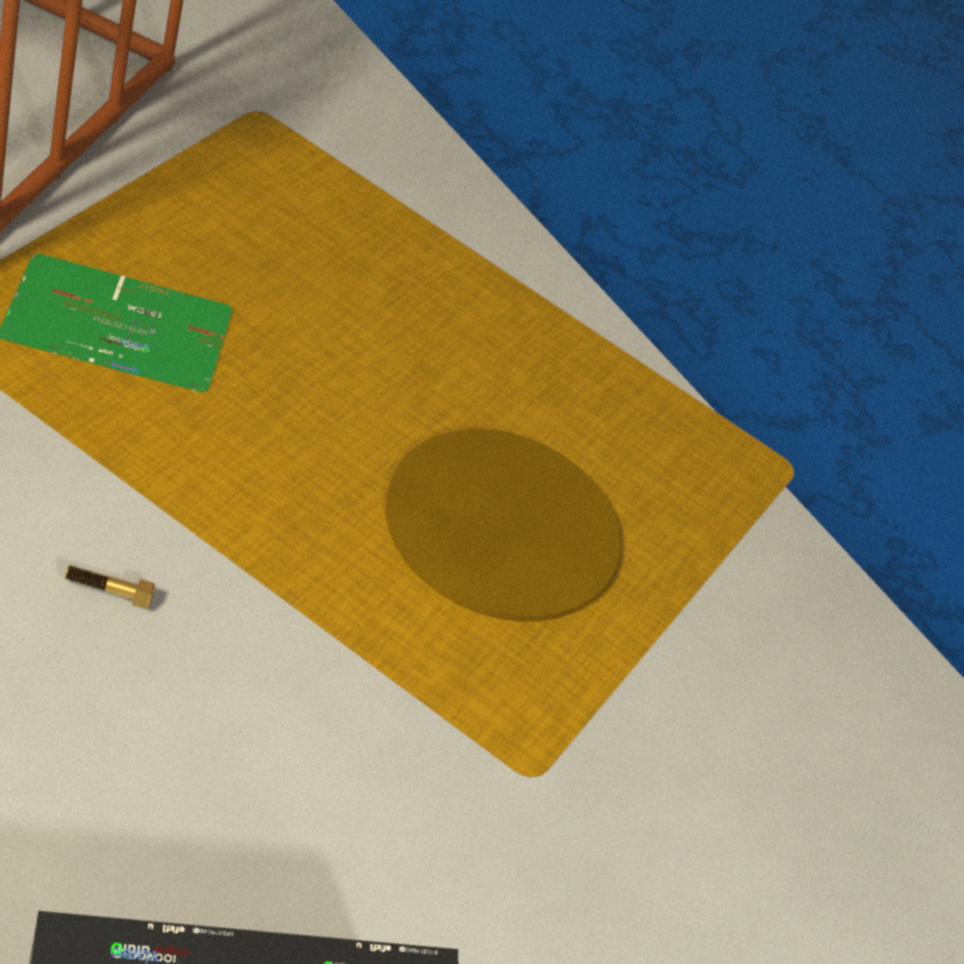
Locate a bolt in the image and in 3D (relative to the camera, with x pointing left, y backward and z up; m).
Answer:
[114,585], at (0.132, -0.647, -0.037)

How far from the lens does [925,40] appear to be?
2648mm

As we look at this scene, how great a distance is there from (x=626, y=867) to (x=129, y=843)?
0.172 metres

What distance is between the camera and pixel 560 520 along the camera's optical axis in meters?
0.731

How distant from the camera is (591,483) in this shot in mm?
749

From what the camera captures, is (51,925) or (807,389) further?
(807,389)

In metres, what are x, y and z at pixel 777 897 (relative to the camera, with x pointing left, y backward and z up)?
(-0.105, -0.643, -0.148)

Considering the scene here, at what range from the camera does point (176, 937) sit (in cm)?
49.5

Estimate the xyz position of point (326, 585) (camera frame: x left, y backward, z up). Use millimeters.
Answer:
(59, -682, -39)

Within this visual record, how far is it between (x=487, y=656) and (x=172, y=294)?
213 millimetres

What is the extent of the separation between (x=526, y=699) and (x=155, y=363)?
8.12 inches

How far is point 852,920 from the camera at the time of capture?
64.5cm

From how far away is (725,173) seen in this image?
2289 millimetres

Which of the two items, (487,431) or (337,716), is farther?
(487,431)

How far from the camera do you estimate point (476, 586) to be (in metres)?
0.696

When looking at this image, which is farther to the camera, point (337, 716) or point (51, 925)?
point (337, 716)

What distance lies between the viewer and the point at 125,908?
0.574 meters

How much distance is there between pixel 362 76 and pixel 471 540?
301 mm
